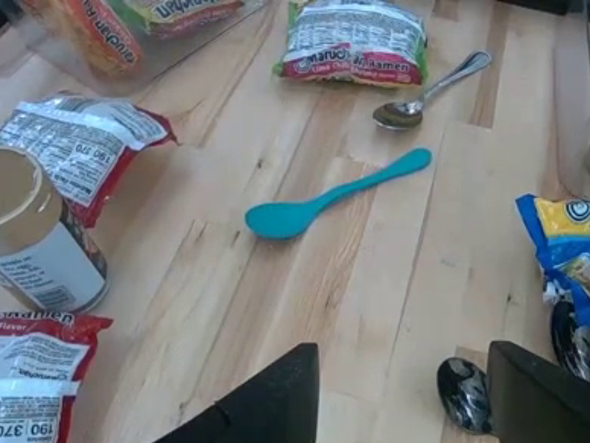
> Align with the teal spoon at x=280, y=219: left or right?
left
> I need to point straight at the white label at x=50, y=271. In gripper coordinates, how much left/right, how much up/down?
19.7 cm left, 3.9 cm down
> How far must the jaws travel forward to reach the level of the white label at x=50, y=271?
17.6 cm
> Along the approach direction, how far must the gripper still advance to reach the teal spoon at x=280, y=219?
28.1 cm
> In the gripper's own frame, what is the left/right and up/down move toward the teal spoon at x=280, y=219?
7.8 cm left, 3.2 cm down
